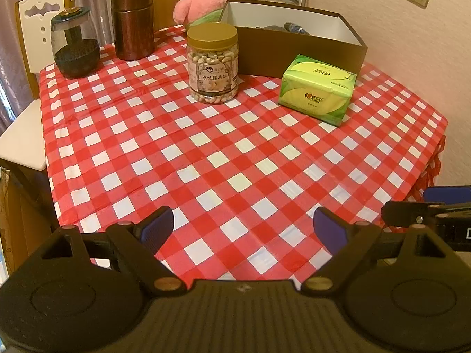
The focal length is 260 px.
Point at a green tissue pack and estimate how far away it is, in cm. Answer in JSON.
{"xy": [317, 89], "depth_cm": 44.5}
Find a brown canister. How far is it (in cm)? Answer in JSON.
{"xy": [132, 21], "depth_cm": 53.6}
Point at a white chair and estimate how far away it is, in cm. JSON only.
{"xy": [39, 32], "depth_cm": 75.7}
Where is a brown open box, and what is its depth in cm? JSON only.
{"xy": [306, 49], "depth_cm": 52.3}
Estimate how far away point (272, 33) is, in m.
0.500
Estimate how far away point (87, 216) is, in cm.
30.4
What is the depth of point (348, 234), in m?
0.094
